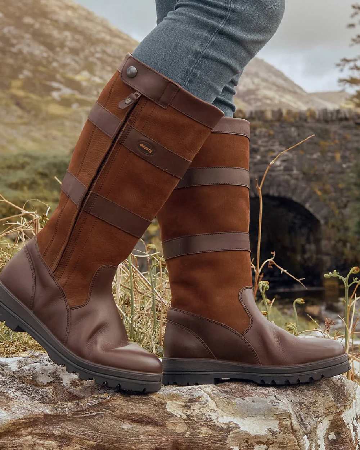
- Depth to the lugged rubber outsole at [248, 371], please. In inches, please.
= 51.2
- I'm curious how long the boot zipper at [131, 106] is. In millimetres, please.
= 278
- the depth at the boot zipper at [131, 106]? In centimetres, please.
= 114.7
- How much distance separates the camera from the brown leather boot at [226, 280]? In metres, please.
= 1.305
